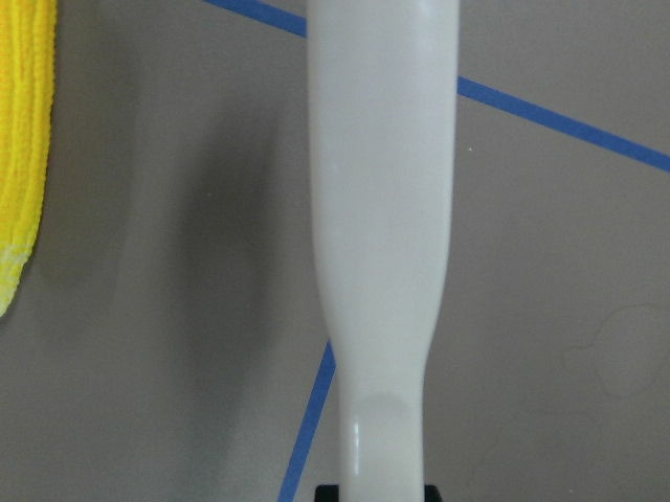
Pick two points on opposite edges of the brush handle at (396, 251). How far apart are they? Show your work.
Actual span ≈ 3.3 cm
Endpoints: (315, 251), (447, 251)
Span in pixels = 447 − 315 = 132 px
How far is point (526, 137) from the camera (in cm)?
29.6
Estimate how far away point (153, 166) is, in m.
0.269
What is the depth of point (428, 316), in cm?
12.0
